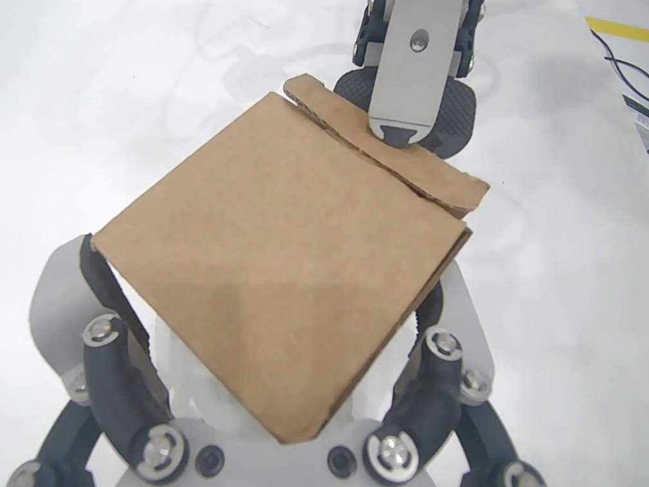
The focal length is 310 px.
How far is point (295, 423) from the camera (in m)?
0.072
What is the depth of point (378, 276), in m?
0.086
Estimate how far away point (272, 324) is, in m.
0.079
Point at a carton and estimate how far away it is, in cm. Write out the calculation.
Pixel: (273, 210)
Opposite edges: (215, 135), (397, 329)
Size in pixels = sqrt((397 - 215)^2 + (329 - 135)^2) = 266 px
Physical size ≈ 8.4 cm
Depth = focal length * physical size / size in pixels = 310 * 8.4 / 266 = 9.8 cm
